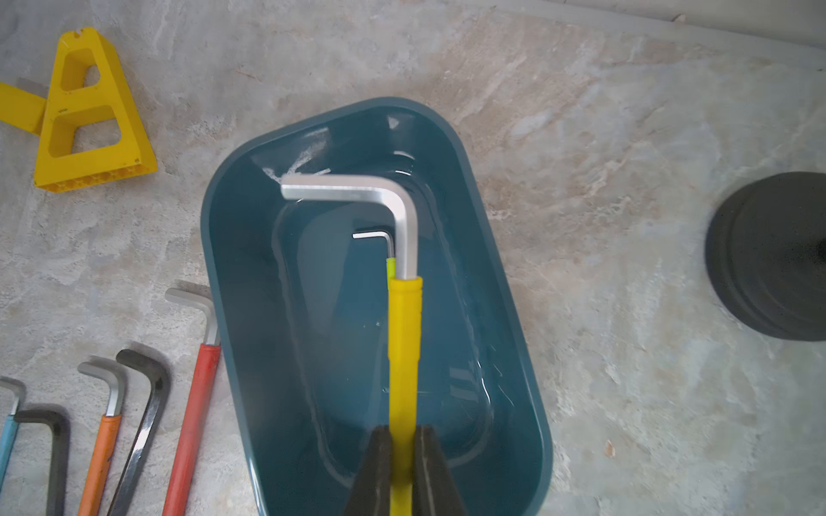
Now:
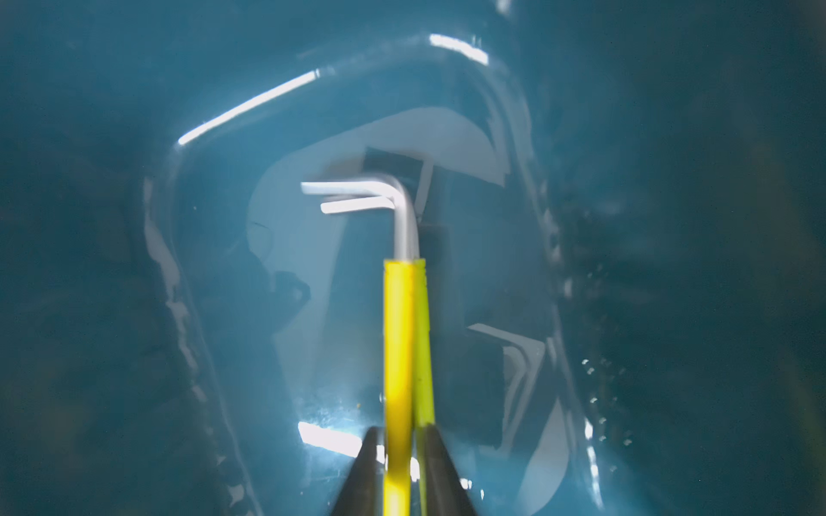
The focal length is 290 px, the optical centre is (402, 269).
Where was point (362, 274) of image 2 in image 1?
[372, 304]
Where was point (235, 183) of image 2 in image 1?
[314, 266]
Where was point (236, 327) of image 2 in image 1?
[311, 333]
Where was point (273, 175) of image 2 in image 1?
[332, 261]
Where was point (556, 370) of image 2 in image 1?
[461, 342]
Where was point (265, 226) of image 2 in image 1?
[327, 284]
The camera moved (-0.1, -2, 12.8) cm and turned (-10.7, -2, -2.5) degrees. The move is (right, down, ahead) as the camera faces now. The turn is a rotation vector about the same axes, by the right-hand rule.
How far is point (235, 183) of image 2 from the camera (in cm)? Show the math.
Same point in image 1: (314, 266)
Lens distortion: small
Corrected for the turn = (314, 266) rotated by (10.7, 2, 2.5) degrees = (325, 208)
Disparity in x = 325 - 235 = 90 px
Pixels from centre = 325 - 402 = -77 px
Depth = (focal length · move right - pixels from centre · move ahead) / disparity = (290 · (-0.1) - (-77) · 12.8) / 90 = (-29 - (-985.6)) / 90 = 956.6 / 90 = 10.6 cm
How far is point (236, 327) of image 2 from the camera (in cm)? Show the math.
Same point in image 1: (311, 333)
Lens distortion: small
Corrected for the turn = (311, 333) rotated by (10.7, 2, 2.5) degrees = (322, 274)
Disparity in x = 322 - 236 = 86 px
Pixels from centre = 322 - 402 = -80 px
Depth = (focal length · move right - pixels from centre · move ahead) / disparity = (290 · (-0.1) - (-80) · 12.8) / 86 = (-29 - (-1024)) / 86 = 995 / 86 = 11.6 cm
